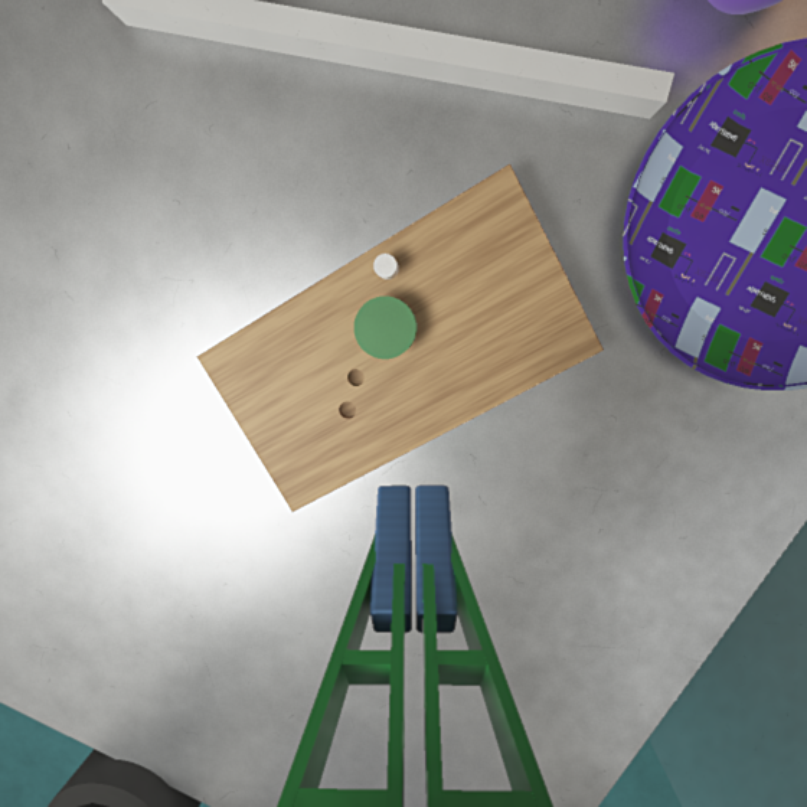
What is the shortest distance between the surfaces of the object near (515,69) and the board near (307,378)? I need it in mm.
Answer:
36 mm.
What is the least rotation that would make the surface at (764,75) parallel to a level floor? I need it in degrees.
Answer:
22°.
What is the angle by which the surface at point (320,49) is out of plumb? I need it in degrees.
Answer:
0°.
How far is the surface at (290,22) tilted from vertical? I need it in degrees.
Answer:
90°.
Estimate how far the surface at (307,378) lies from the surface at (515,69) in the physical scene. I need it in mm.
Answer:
171 mm.
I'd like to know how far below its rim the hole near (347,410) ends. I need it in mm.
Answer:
5 mm.
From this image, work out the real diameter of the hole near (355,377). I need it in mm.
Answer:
9 mm.
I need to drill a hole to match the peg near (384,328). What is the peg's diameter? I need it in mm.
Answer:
30 mm.
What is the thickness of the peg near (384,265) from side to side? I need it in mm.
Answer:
11 mm.
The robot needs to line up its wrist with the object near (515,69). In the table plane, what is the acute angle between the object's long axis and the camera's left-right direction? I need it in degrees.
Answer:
11°.
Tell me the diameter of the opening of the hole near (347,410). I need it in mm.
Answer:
9 mm.
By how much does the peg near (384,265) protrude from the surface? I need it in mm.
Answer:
12 mm.
